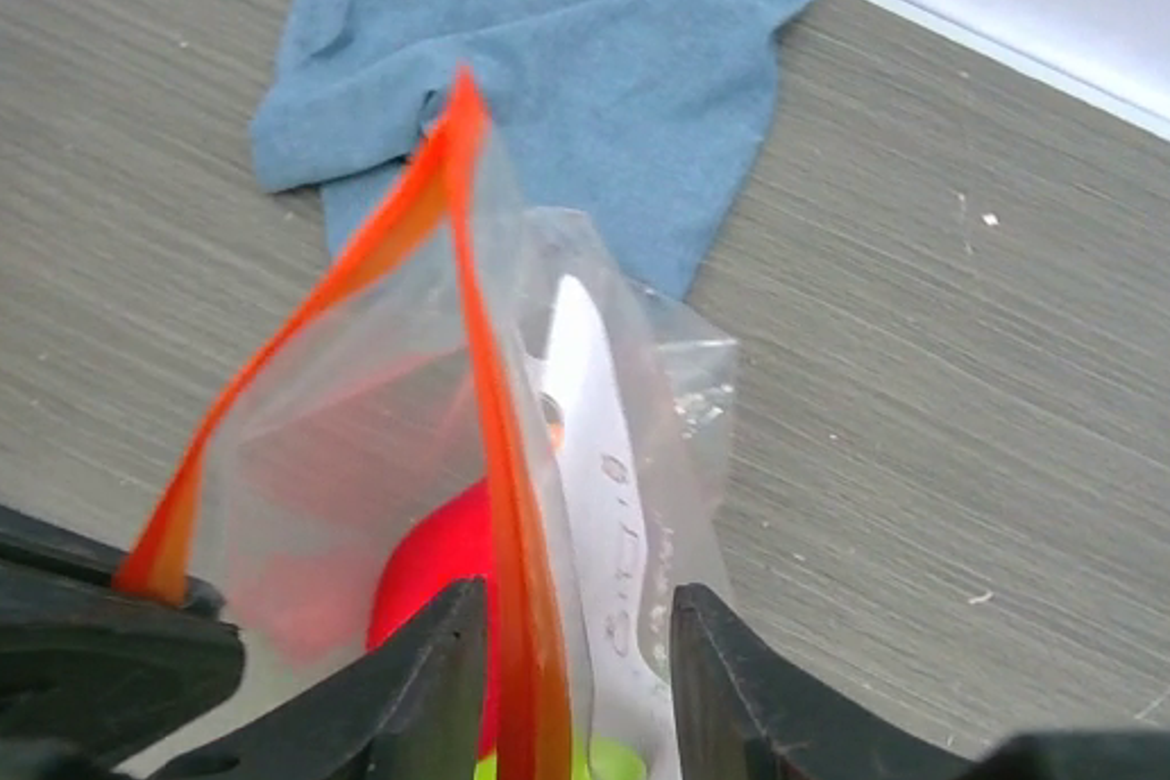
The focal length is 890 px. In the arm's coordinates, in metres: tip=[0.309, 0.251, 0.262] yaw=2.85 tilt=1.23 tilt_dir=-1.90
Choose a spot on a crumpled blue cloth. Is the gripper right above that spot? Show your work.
Crumpled blue cloth: pixel (558, 55)
Spot straight below the gripper: (533, 733)
Error right in the image ≈ 0.006 m
Error up in the image ≈ 0.329 m
Image right, in the arm's axes = (cos(yaw), sin(yaw)) = (cos(2.85), sin(2.85)) = (-0.958, 0.287)
Image up, in the arm's axes = (-sin(yaw), cos(yaw)) = (-0.287, -0.958)
Move = error right · image right + error up · image up = 0.006 · (-0.958, 0.287) + 0.329 · (-0.287, -0.958) = (-0.100, -0.313) m
Goal = tip + move = (0.309, 0.251) + (-0.100, -0.313) = (0.209, -0.062) m
Distance to move = √((-0.100)² + (-0.313)²) = 0.329 m
Lined up (within 0.02 m)? 0.329 ≥ 0.02, so no
